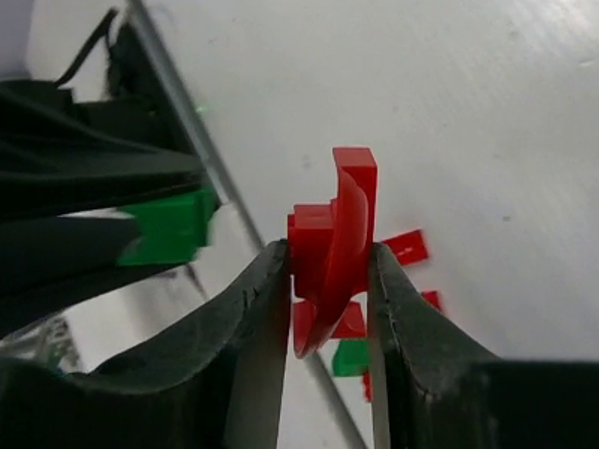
How far apart, point to point, are the point at (217, 350) and the red arched lego located at (339, 223), in cm?
6.0 centimetres

For the point at (502, 228) and the red arched lego located at (339, 223), how much farther from the camera is the first, in cm?
12.9 centimetres

Report the point-to-point distance between the point at (406, 44) and the point at (502, 228). Use cm.
10.3 centimetres

Depth estimate for the point at (217, 350), please. Use cm.
8.3 centimetres

Camera-to-point at (204, 341) range, in cm?
8.7 centimetres

